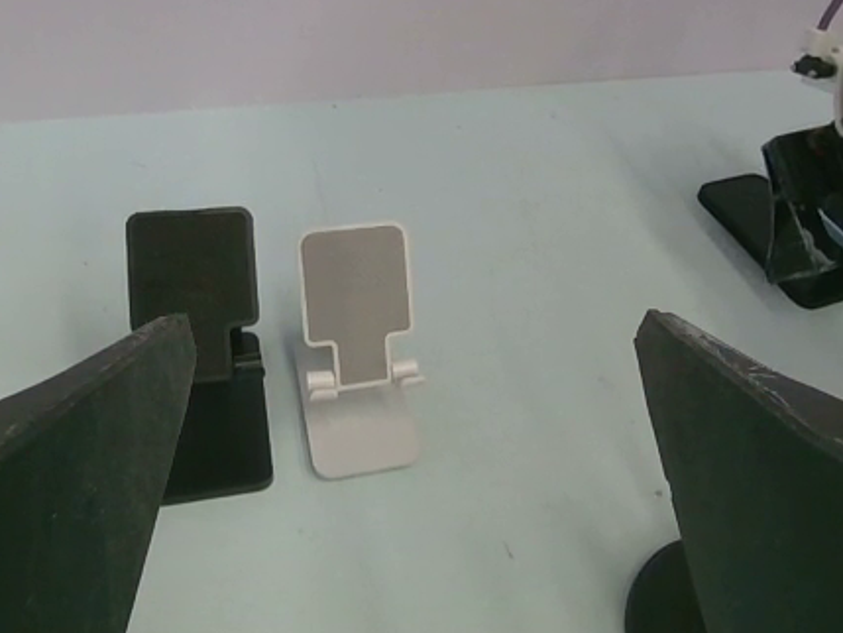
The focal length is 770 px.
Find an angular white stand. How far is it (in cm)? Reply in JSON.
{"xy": [354, 268], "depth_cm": 44.0}
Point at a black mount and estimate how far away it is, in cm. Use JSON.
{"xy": [193, 262], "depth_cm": 42.2}
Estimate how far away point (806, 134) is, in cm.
55.0
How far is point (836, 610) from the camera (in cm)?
7.9
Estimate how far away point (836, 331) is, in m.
0.586
